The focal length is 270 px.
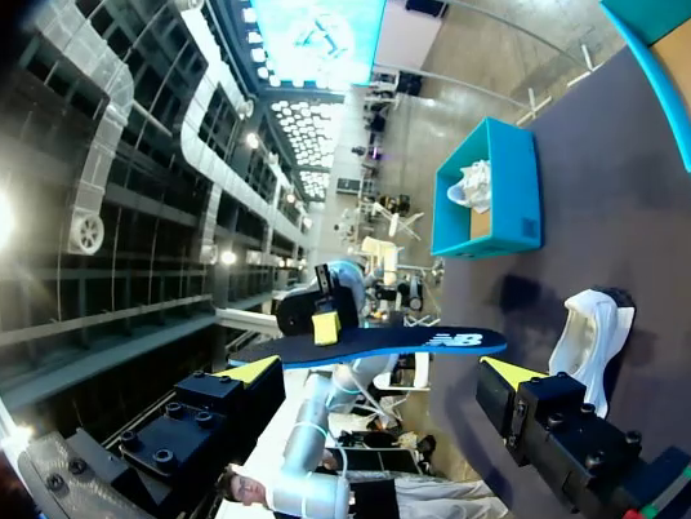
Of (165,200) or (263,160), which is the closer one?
(165,200)

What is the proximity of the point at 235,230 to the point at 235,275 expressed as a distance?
49.48 inches

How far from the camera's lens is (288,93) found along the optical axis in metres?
6.46

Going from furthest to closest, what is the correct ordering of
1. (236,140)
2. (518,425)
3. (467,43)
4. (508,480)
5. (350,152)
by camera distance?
1. (350,152)
2. (236,140)
3. (467,43)
4. (508,480)
5. (518,425)

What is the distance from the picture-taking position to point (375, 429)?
143.65 inches

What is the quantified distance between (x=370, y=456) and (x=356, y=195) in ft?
19.86

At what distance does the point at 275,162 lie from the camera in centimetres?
719.2

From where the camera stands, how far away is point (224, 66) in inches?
162.21

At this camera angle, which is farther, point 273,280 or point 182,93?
point 273,280

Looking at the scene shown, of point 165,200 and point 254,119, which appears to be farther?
point 254,119

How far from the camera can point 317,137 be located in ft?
23.22

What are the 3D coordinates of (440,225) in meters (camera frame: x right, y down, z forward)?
(0.308, -0.114, 0.848)

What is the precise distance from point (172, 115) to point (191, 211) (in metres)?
2.09

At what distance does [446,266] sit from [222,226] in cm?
633.0

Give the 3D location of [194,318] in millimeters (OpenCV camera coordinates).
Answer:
(-3367, 1248, 5217)

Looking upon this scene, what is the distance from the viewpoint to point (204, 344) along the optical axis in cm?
564.6

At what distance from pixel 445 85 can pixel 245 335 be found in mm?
7232

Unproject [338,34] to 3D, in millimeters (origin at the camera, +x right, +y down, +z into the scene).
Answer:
(-87, -1180, 1069)

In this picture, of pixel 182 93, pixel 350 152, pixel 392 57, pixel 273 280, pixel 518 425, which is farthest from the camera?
pixel 273 280

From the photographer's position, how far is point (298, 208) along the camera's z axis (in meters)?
7.55

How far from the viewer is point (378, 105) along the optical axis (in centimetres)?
663.0

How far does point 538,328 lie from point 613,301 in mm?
242

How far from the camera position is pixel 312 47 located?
1188 mm
